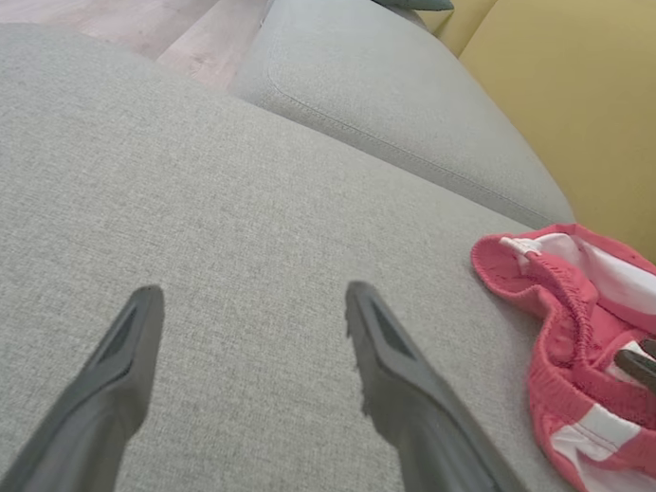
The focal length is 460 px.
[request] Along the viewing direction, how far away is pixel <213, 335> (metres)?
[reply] 0.200 m
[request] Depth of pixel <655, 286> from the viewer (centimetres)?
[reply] 34.2 cm
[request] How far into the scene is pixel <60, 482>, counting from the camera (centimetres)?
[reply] 5.5 cm
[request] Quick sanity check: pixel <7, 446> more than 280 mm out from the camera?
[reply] nope
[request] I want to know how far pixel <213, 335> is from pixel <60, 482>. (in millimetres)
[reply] 145 mm
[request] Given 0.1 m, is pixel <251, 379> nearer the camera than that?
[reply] nope
